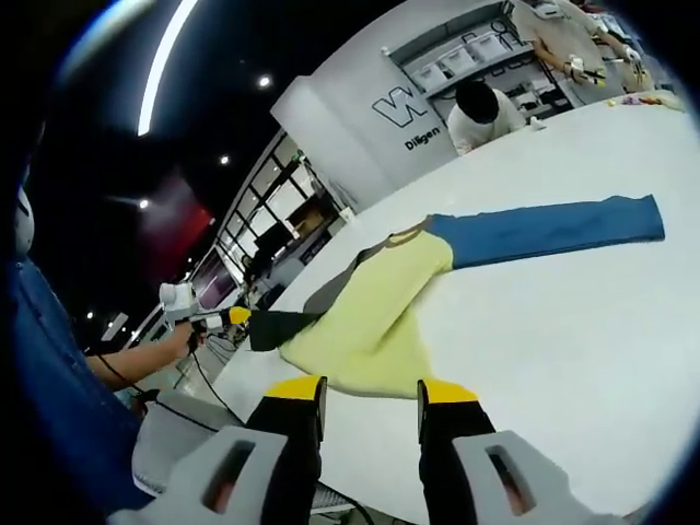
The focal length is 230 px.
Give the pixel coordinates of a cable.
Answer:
(212, 389)

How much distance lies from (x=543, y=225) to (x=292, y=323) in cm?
47.5

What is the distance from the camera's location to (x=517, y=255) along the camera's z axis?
0.23m

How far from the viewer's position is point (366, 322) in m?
0.34

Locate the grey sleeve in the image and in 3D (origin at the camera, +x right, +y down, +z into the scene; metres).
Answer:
(280, 325), at (-0.166, 0.110, 0.448)

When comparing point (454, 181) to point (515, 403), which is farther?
point (454, 181)

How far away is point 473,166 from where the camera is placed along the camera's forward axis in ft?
2.18

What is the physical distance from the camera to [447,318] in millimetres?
243

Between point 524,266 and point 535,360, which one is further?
point 524,266

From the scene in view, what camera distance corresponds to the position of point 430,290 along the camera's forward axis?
309 millimetres

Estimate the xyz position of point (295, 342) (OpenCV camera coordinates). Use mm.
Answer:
(-130, 141, 435)

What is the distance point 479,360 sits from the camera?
6.85 inches

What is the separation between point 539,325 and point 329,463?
0.767 ft

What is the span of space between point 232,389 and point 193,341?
0.18 meters

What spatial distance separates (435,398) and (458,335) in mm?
150

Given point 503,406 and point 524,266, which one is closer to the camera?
point 503,406

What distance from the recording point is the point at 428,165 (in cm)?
251.3

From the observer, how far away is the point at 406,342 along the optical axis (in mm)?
244

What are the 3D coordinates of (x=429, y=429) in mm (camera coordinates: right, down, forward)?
(24, 54, 64)

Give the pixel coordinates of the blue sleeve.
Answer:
(547, 233)
